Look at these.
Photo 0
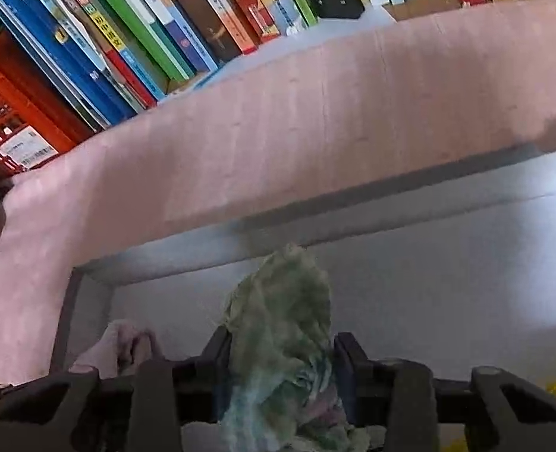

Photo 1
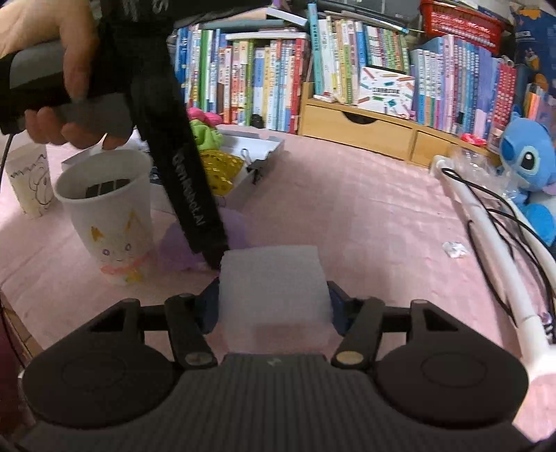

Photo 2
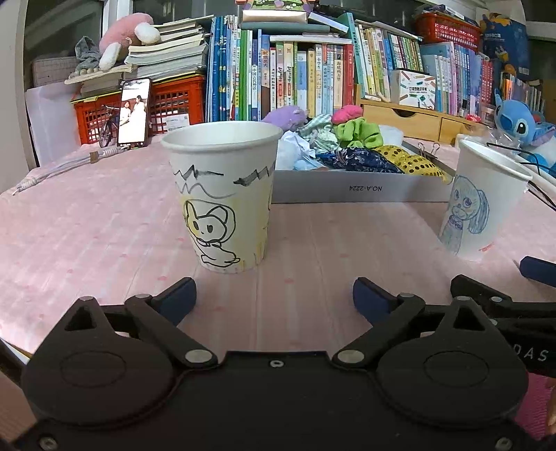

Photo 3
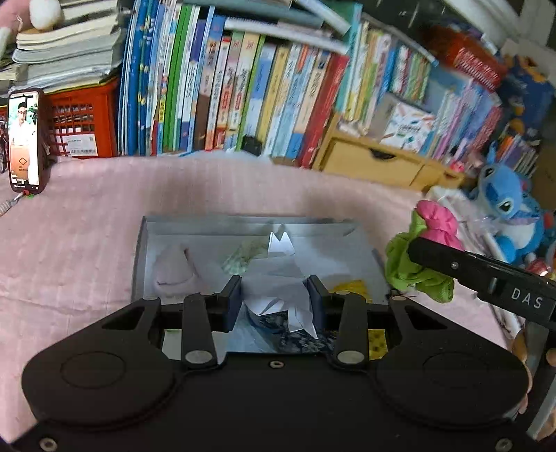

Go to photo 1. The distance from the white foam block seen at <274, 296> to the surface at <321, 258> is 11.7 cm.
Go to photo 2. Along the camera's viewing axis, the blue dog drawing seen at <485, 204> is 15.1 cm out.
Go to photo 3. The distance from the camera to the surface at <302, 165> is 49.1 cm.
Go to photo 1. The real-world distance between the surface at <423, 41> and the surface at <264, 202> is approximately 57.5 cm.
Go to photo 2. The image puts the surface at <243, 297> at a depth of 15.3 cm.
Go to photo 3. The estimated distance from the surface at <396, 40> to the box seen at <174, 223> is 50.1 cm.
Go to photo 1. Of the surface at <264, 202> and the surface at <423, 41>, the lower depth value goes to the surface at <264, 202>.
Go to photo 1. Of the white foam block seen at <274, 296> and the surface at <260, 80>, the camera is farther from the surface at <260, 80>.
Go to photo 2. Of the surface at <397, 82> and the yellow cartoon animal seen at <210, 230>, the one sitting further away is the surface at <397, 82>.
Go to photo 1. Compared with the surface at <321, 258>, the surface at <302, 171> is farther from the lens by 15.9 cm.
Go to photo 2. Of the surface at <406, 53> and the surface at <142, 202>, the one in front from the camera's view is the surface at <142, 202>.
